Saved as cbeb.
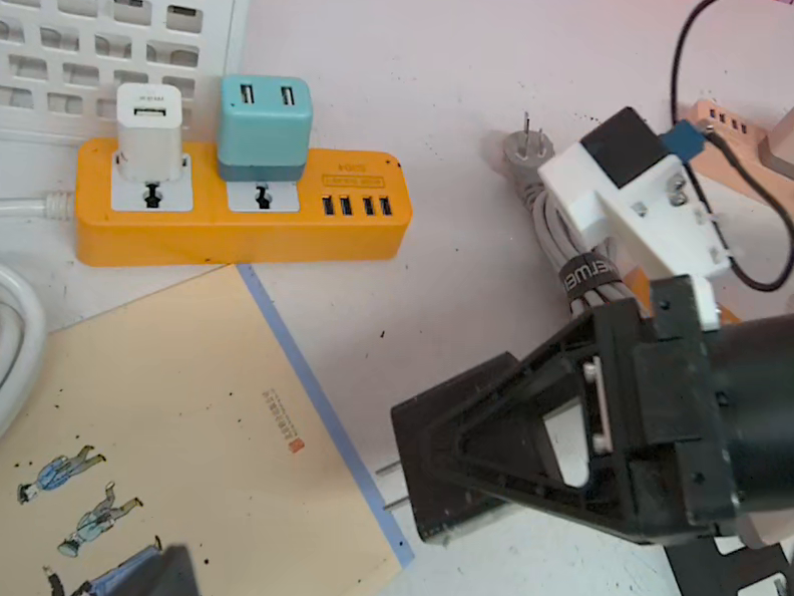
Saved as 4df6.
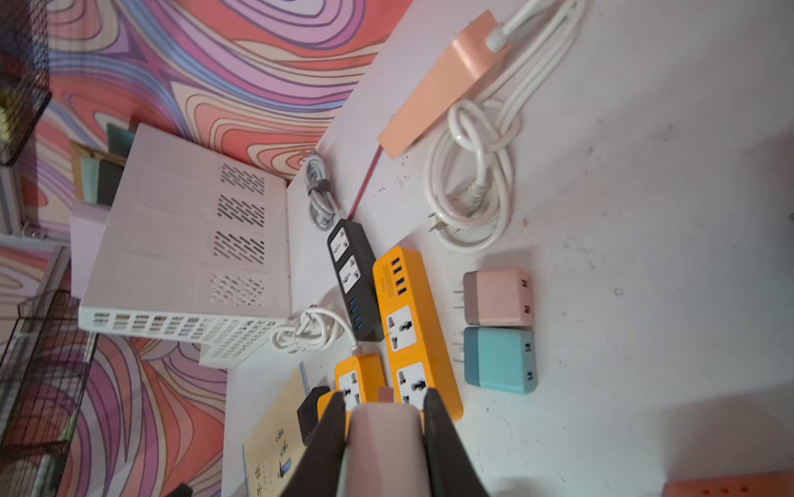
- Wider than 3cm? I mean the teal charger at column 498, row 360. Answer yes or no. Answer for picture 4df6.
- yes
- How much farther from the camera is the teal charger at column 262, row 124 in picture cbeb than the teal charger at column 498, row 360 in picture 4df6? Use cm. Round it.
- 10cm
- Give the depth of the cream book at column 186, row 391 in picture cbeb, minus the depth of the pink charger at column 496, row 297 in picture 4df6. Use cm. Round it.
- 8cm
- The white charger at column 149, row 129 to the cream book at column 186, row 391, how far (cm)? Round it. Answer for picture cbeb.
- approximately 11cm
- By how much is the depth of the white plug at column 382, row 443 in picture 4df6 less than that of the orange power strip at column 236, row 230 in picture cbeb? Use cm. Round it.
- 25cm
